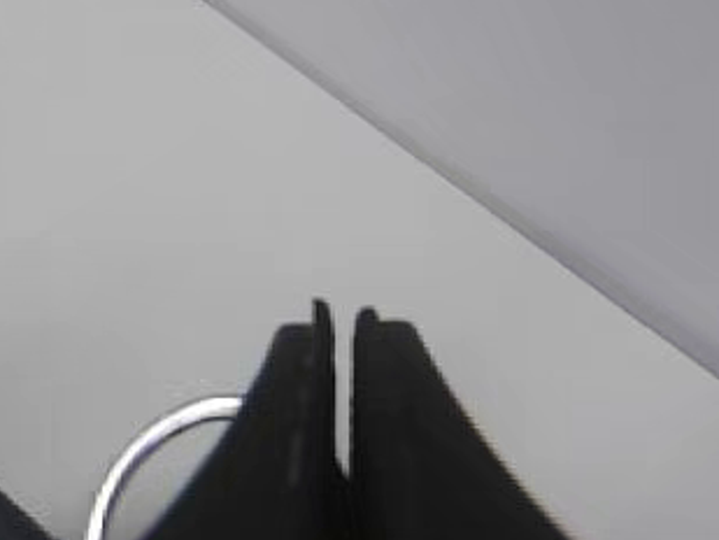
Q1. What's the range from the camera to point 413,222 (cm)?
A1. 41.0 centimetres

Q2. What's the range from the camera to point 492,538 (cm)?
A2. 8.0 centimetres

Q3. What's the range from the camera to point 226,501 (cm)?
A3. 8.5 centimetres

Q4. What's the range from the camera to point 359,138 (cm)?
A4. 43.4 centimetres

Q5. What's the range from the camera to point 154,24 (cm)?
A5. 46.7 centimetres

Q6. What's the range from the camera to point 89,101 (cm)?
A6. 43.6 centimetres

